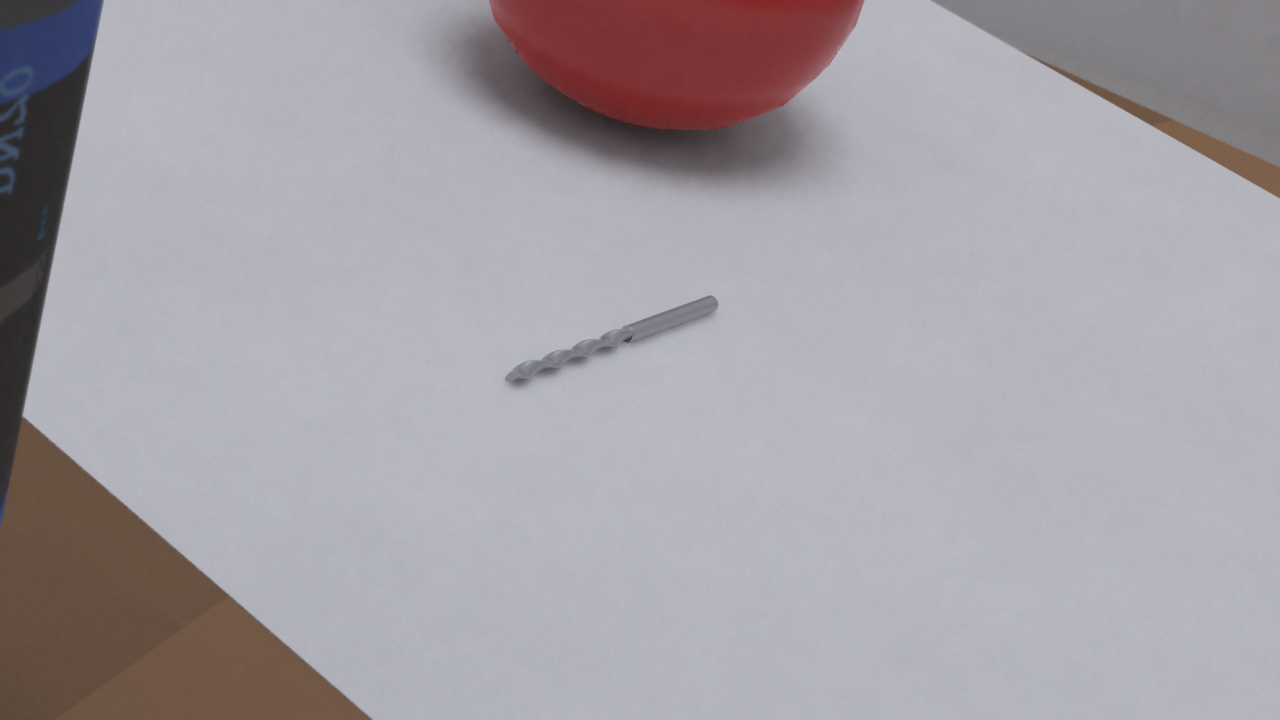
point (629, 36) distance from point (657, 108) (mm) = 20
point (341, 533) depth (mm) = 381
closer to camera (point (869, 121) vs point (629, 36)) = point (629, 36)
distance point (869, 121) to point (241, 357) (mm) = 205
range point (386, 99) to point (341, 533) (mm) = 156
lens-to-point (434, 577) distance (mm) = 378
distant one of point (241, 357), point (657, 108) = point (657, 108)
